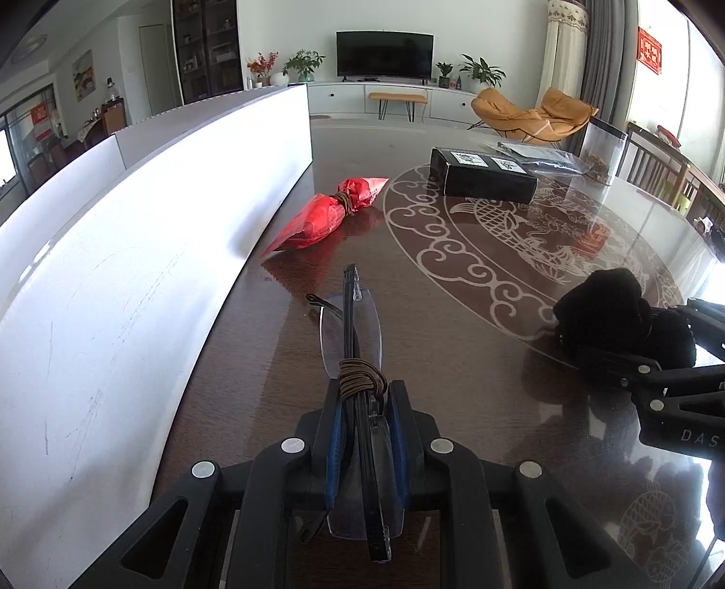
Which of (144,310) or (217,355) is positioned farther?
(217,355)

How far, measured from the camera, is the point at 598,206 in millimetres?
305

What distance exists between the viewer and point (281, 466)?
6.3 centimetres

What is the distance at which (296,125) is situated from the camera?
0.853 feet

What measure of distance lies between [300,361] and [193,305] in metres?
0.065

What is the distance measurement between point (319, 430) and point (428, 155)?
37.4 cm

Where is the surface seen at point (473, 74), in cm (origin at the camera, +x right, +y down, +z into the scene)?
(102.0, -206.6, 203.0)

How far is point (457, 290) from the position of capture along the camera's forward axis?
17.9 centimetres

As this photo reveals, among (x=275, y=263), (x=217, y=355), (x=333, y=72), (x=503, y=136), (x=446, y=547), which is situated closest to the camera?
(x=446, y=547)

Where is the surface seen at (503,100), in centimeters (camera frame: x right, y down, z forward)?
(107.2, -152.6, 172.3)

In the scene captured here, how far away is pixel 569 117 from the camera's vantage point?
4.873ft

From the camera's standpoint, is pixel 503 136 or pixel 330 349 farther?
pixel 503 136

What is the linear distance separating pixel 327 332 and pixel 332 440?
0.266 feet

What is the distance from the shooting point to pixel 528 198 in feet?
0.882

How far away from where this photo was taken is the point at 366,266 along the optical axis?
19.4 cm

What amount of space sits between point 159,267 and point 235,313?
0.213 feet

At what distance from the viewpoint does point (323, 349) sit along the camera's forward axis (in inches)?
5.80
